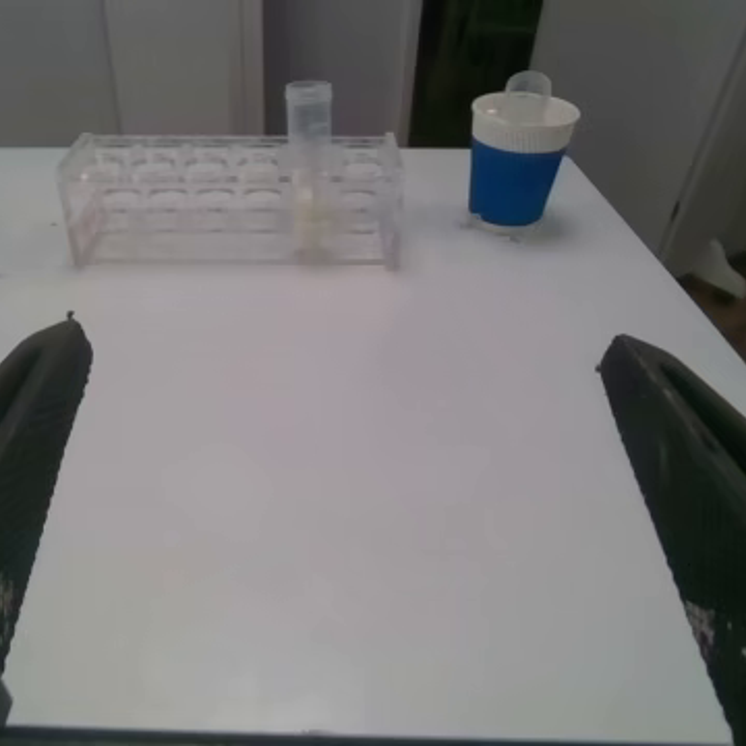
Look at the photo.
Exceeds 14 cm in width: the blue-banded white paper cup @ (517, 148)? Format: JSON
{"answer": false}
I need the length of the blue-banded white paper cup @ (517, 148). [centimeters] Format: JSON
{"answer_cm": 9.5}
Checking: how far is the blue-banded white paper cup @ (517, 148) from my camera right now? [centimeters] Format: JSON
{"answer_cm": 48.6}
